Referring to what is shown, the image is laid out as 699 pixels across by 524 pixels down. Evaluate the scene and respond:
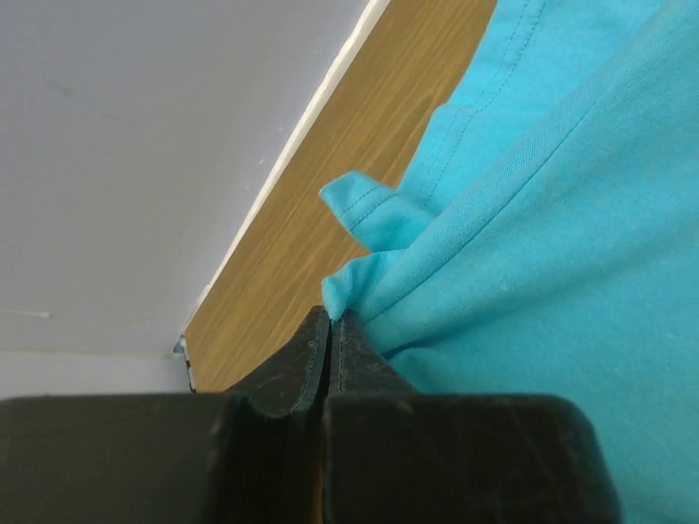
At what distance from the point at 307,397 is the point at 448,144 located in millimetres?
139

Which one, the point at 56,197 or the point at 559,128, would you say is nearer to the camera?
the point at 559,128

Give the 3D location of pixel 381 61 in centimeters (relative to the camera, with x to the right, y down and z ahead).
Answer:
(1.6, -11.2, 23.0)

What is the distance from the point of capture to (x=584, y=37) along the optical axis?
0.15 meters

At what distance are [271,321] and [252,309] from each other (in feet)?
0.08

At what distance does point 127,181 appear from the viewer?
0.912 feet

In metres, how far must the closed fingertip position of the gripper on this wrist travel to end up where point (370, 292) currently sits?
0.02

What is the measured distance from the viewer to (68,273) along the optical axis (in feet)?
1.01

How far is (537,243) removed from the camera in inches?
5.37

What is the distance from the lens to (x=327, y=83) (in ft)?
0.91

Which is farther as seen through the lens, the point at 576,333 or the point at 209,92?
the point at 209,92

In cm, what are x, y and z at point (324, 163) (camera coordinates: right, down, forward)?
(-1.6, -6.2, 25.2)

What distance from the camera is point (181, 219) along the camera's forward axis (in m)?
0.31

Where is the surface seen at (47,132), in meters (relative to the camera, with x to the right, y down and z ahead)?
(-0.174, -0.077, 0.242)

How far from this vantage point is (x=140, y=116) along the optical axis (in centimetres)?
25.4

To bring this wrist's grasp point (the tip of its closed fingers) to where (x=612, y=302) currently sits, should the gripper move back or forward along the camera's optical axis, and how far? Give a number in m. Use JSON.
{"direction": "back", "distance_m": 0.022}

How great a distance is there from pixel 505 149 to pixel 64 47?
0.736 feet

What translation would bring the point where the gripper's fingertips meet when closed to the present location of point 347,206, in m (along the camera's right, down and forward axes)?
(0.004, -0.041, 0.027)

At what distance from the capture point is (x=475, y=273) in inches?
5.79

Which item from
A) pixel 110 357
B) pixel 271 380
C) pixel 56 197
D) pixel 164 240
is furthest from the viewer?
pixel 110 357

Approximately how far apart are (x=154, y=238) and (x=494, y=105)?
254mm

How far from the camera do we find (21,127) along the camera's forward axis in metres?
0.23

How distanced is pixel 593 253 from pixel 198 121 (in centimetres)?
23.8

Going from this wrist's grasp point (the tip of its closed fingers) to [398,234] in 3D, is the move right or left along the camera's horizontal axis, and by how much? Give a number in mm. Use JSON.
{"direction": "right", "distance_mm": 24}

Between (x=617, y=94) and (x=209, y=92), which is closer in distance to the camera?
(x=617, y=94)

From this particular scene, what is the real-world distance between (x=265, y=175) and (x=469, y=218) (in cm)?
20.2

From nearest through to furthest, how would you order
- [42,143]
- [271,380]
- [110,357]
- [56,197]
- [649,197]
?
1. [271,380]
2. [649,197]
3. [42,143]
4. [56,197]
5. [110,357]
